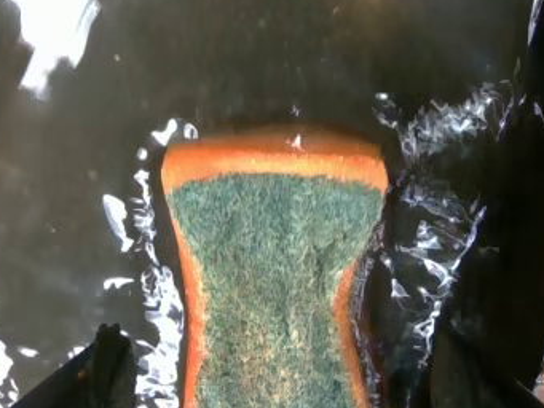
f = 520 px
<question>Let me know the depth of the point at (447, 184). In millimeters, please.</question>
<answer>143 millimeters</answer>
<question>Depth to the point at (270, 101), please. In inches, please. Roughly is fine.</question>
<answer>5 inches</answer>
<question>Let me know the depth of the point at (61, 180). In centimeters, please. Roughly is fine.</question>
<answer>14 centimeters</answer>
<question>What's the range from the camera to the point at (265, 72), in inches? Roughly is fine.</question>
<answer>5 inches</answer>
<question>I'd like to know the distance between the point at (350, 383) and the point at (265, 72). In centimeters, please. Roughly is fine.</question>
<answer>8 centimeters</answer>
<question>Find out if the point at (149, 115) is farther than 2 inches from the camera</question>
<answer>Yes</answer>
